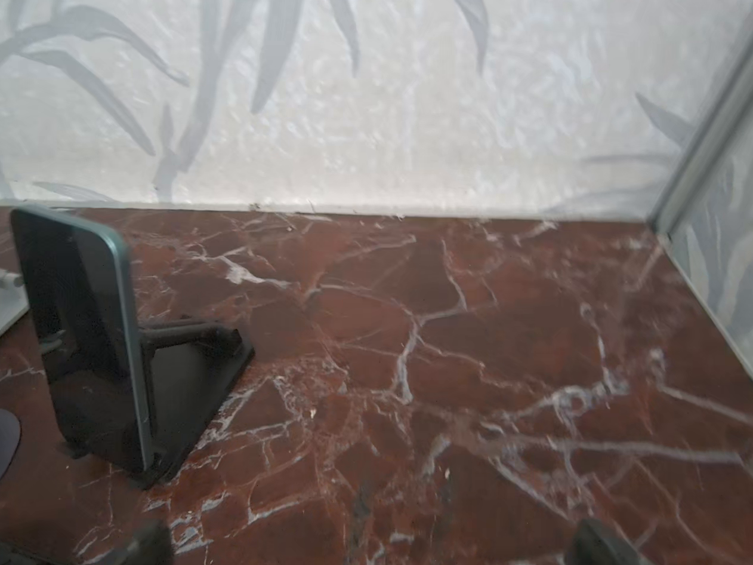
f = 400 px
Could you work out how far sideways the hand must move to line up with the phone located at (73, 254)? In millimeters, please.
141 mm left.

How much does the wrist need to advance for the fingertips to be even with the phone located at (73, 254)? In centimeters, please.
~12.7 cm.

